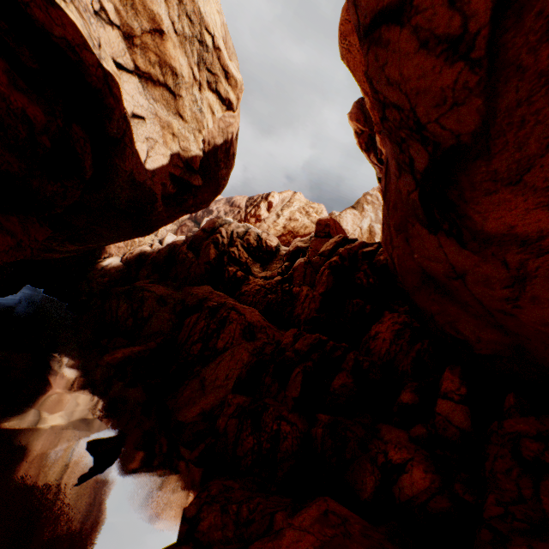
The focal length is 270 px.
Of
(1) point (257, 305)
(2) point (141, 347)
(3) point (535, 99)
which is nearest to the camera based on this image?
(3) point (535, 99)

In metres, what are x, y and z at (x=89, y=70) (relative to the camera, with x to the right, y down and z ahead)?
(-5.96, -6.56, 8.84)

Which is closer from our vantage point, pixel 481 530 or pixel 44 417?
pixel 481 530

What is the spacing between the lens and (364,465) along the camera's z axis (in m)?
10.1

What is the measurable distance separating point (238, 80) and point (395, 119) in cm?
1796

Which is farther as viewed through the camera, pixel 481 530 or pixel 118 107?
pixel 118 107

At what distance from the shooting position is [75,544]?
25.6 ft

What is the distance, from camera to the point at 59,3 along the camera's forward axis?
8.22 meters

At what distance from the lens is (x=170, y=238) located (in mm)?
40094

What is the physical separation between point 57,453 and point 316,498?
10.1 metres

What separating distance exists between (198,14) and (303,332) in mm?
19077

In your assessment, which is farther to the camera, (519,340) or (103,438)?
(103,438)

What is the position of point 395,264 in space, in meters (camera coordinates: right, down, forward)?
(5.02, -0.41, 11.43)

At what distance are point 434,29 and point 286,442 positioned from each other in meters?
13.7

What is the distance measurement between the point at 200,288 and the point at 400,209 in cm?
2482

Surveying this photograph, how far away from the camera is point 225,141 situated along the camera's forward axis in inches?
826

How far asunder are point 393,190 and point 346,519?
33.3 feet

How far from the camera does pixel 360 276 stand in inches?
968

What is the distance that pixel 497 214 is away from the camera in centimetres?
566

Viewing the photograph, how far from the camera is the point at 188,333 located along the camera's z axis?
22703 millimetres

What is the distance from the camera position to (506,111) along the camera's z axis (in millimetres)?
4168

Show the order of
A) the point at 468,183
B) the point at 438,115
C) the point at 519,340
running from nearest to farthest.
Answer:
the point at 438,115, the point at 468,183, the point at 519,340

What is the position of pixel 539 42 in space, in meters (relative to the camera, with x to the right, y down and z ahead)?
(3.40, -2.97, 3.52)
